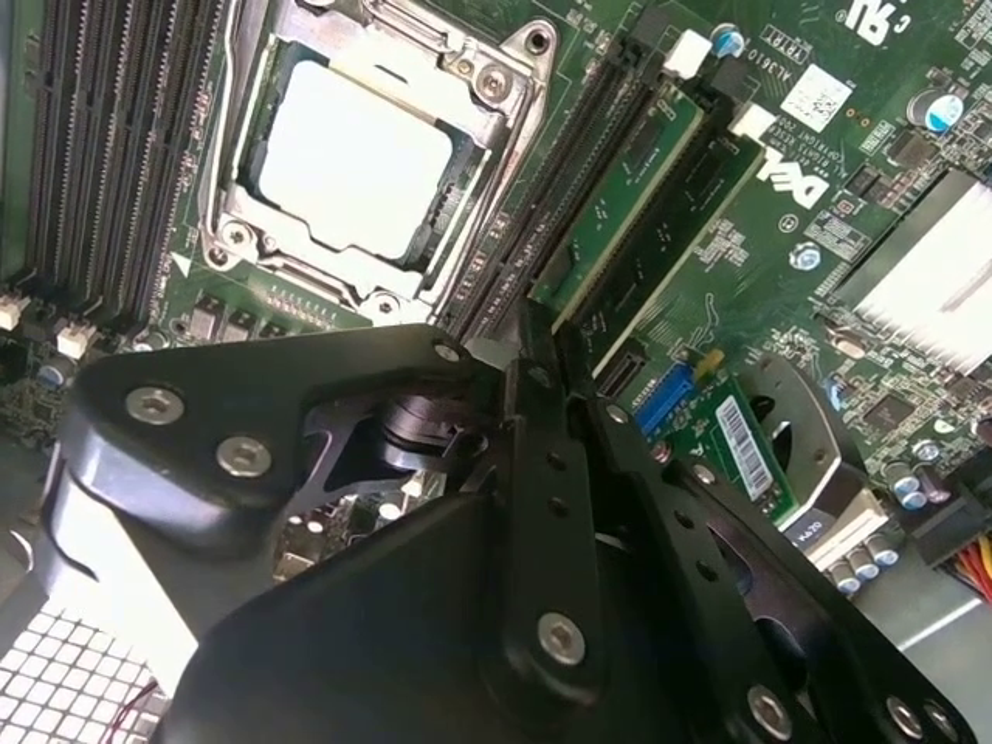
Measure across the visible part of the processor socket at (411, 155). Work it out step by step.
True span ≈ 6.9 cm
Endpoints: (246, 100), (506, 187)
Apparent span = √((506 - 246)² + (187 - 100)²) = 274 px
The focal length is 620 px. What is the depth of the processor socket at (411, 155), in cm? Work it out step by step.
Distance = focal length · true span / apparent span = 620 · 6.9 / 274 = 15.6 cm
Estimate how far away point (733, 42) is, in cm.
13.6
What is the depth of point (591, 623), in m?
0.068
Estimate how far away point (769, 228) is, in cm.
16.8
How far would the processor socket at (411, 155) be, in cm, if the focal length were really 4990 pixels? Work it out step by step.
Distance = focal length · true span / apparent span = 4990 · 6.9 / 274 = 125.7 cm
